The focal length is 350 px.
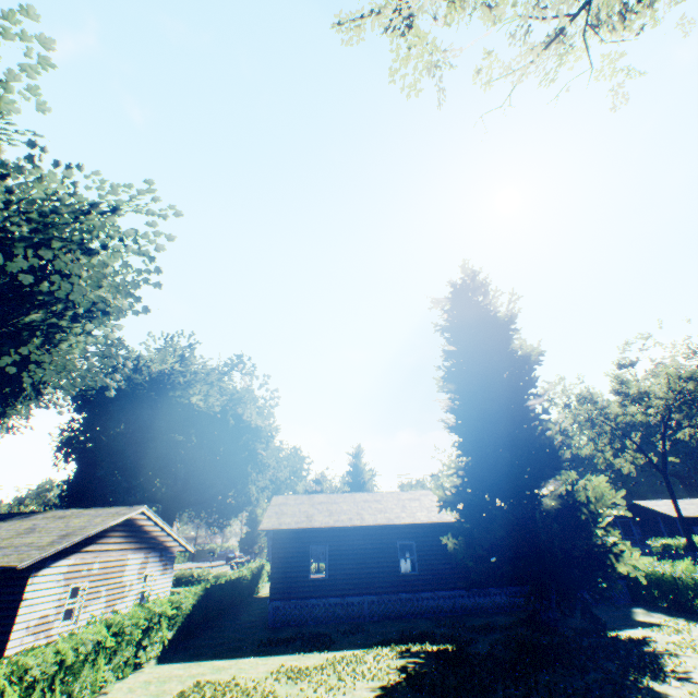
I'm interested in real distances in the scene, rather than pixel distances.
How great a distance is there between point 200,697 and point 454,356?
2004cm

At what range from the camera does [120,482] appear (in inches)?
1367

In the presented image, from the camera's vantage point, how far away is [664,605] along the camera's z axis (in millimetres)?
18766

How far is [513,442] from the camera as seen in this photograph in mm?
19078

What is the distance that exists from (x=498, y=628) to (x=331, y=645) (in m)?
7.62

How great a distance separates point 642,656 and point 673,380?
3650 cm

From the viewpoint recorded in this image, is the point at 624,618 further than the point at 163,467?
No

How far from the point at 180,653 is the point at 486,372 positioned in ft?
62.6

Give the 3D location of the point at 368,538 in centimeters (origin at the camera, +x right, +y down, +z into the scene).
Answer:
(110, 1087, 2005)

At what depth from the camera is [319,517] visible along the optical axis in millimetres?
20406

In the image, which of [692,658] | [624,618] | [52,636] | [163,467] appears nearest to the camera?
[692,658]

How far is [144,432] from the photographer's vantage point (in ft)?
94.7

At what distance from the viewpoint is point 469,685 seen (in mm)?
10250

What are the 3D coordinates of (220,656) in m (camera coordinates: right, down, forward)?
(-5.08, 12.18, 13.84)

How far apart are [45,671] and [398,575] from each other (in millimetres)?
15455

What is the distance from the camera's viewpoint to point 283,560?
1922cm

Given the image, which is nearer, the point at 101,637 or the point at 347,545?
the point at 101,637

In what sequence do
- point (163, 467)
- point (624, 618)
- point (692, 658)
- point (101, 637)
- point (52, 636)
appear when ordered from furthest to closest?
point (163, 467)
point (624, 618)
point (52, 636)
point (692, 658)
point (101, 637)

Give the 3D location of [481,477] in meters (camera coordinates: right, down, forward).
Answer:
(6.76, 6.54, 17.81)

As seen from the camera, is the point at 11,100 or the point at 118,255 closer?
the point at 118,255

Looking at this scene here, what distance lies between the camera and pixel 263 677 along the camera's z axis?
1149cm

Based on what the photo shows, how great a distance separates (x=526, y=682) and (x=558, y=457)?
954cm

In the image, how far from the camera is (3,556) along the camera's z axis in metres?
12.8
